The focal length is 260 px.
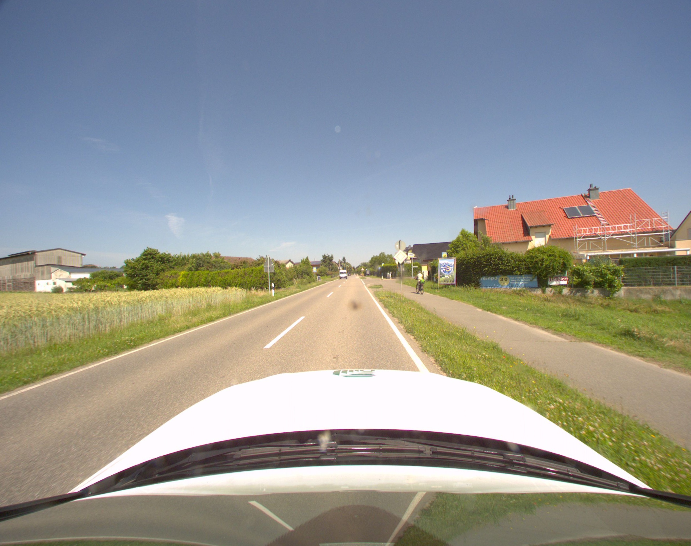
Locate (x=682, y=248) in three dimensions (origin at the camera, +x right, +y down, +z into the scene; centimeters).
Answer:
(2592, -173, 2015)

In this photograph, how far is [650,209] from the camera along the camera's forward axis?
24.9m

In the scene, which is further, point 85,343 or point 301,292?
point 301,292

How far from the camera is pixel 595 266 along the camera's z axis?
731 inches

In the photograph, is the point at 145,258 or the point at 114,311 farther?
the point at 145,258

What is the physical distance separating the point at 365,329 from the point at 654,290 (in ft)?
70.2

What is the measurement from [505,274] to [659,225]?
16.5 m

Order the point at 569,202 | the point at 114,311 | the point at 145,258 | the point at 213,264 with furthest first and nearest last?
the point at 145,258, the point at 213,264, the point at 569,202, the point at 114,311

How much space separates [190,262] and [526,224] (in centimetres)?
4436

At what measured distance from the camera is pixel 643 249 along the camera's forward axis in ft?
73.4

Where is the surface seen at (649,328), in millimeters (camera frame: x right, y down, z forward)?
(8823, 1656, 7617)

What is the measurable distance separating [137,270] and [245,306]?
38.8 m

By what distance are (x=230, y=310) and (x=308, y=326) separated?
20.2 ft

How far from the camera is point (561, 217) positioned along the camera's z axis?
28005 millimetres

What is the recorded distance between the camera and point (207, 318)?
961cm

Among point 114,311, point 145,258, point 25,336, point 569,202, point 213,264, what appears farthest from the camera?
point 145,258

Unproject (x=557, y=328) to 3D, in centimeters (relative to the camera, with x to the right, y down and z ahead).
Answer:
(643, 174, 801)

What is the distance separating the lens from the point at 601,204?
2772 cm

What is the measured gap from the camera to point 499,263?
1987 centimetres

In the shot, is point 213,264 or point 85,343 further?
point 213,264

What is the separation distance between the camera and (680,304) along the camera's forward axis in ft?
51.0

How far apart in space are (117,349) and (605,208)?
39.2 meters

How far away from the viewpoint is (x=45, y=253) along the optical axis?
70.3 metres
